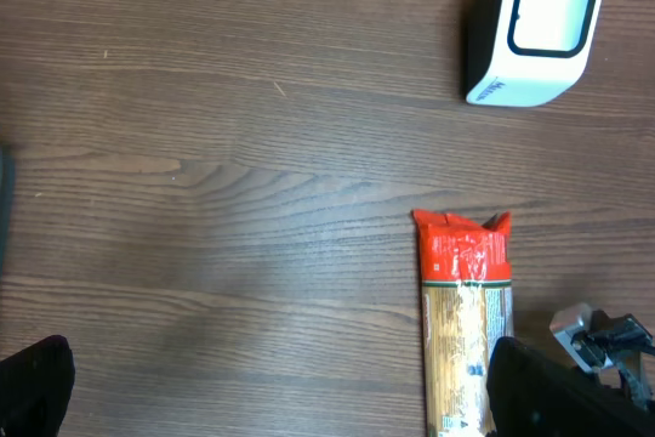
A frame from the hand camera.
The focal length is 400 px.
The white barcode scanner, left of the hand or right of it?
Right.
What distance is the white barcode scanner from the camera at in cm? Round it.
34 cm.
